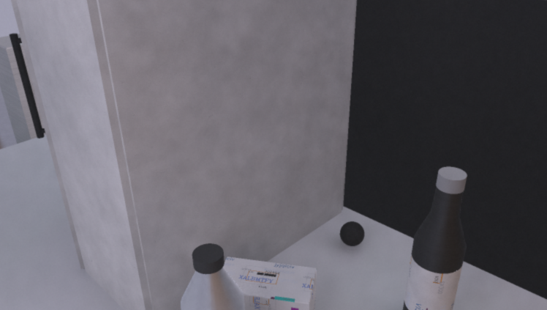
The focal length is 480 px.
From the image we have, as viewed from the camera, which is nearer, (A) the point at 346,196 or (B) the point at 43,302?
(B) the point at 43,302

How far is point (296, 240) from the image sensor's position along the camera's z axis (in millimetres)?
793

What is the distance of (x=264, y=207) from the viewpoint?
0.704 metres

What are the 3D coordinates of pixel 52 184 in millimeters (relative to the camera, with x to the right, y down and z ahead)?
(-439, 58, 971)

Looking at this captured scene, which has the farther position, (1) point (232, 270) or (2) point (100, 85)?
(1) point (232, 270)

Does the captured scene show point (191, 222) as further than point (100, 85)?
Yes

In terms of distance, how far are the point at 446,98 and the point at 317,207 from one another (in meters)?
0.437

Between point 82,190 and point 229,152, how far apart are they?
7.59 inches

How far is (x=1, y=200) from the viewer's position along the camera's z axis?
0.921 meters

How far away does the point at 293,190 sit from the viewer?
0.742 metres

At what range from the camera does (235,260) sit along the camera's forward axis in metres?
0.651

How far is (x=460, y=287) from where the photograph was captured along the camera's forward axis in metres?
0.695

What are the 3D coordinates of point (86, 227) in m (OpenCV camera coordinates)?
(-0.253, 0.098, 0.661)

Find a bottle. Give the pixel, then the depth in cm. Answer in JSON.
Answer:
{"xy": [436, 261], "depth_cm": 54.8}

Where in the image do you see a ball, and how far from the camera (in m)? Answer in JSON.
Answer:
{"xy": [352, 234], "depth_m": 0.760}

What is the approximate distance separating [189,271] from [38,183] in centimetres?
50.2

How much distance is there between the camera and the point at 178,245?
23.86 inches

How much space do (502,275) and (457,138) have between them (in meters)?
0.337

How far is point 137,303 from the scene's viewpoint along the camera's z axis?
2.035 ft
